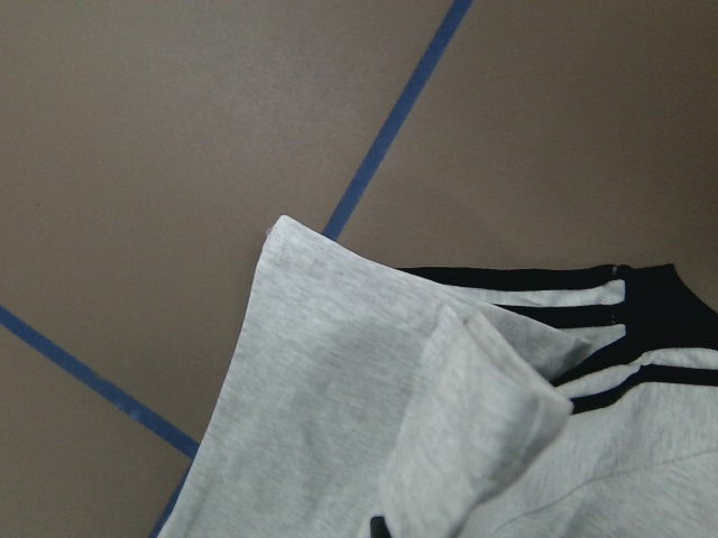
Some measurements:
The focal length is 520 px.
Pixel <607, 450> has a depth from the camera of 255 millimetres.
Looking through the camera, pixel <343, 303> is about 281 millimetres away.
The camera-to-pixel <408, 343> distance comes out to 276 millimetres.
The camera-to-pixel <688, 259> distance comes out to 269 millimetres.
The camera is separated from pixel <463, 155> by 297 millimetres.
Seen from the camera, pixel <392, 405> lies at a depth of 275 millimetres.
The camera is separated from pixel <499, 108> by 298 millimetres.
